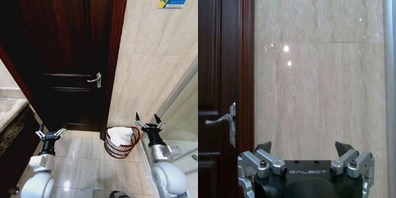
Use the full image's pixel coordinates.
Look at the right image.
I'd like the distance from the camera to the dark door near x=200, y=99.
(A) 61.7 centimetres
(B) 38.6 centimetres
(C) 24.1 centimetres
A
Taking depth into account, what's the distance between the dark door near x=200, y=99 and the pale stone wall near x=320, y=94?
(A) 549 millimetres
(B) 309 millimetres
A
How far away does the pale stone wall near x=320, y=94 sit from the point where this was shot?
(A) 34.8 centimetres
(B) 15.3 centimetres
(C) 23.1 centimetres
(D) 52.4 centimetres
D
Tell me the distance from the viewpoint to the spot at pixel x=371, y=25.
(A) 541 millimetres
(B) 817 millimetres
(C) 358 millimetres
A
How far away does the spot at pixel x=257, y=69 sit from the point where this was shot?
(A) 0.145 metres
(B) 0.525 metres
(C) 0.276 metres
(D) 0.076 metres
B
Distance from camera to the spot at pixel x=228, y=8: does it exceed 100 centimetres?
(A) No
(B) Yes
A
